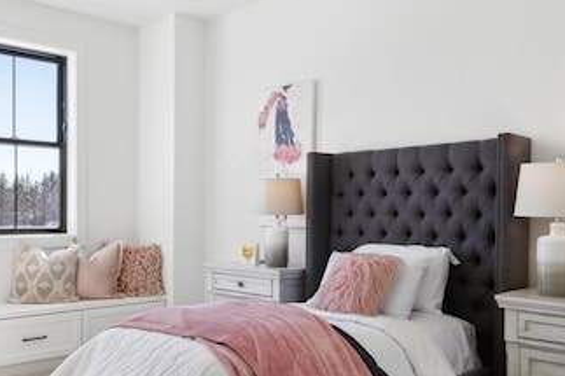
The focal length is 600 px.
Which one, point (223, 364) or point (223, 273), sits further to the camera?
point (223, 273)

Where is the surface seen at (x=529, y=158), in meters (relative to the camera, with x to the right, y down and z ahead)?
(1.24, -0.14, 3.34)

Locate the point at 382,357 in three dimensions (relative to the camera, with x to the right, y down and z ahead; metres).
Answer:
(0.41, 0.72, 2.59)

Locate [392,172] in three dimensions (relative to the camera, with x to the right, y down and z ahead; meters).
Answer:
(0.64, -0.09, 3.78)

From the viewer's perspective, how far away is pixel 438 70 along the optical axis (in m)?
3.75

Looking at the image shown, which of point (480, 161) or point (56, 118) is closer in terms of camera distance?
point (480, 161)

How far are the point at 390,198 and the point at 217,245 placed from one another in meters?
1.70

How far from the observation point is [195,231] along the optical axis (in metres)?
4.96

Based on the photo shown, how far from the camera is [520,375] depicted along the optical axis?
288 cm

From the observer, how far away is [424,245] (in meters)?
3.57

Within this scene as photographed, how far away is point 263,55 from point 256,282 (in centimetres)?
177

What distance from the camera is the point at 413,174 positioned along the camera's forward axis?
3671mm

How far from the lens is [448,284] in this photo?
3446mm

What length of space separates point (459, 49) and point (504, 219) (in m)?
1.07

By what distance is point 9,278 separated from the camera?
4.30 m

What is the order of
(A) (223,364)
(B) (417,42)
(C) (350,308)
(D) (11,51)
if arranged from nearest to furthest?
(A) (223,364)
(C) (350,308)
(B) (417,42)
(D) (11,51)

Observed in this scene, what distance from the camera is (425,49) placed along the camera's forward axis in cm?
381

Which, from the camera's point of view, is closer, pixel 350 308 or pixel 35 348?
pixel 350 308

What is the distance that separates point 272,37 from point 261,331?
287 centimetres

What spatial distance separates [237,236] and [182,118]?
1079mm

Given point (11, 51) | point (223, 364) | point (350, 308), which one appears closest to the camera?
point (223, 364)

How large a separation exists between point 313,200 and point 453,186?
903mm

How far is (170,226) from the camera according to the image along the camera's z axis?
483cm
